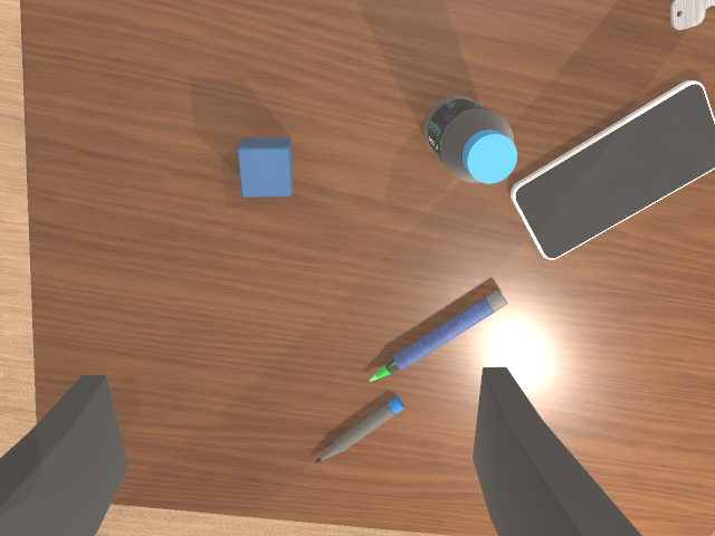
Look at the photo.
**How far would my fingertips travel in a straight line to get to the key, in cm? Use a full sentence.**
The gap between the jaw tips and the key is about 42.8 centimeters.

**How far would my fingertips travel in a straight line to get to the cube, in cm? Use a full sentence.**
The gap between the jaw tips and the cube is about 29.4 centimeters.

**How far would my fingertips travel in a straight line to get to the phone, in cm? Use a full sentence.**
The gap between the jaw tips and the phone is about 40.0 centimeters.

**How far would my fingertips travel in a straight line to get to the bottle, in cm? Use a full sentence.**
The gap between the jaw tips and the bottle is about 25.5 centimeters.

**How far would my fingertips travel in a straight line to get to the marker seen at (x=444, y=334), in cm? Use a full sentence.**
The gap between the jaw tips and the marker seen at (x=444, y=334) is about 37.6 centimeters.

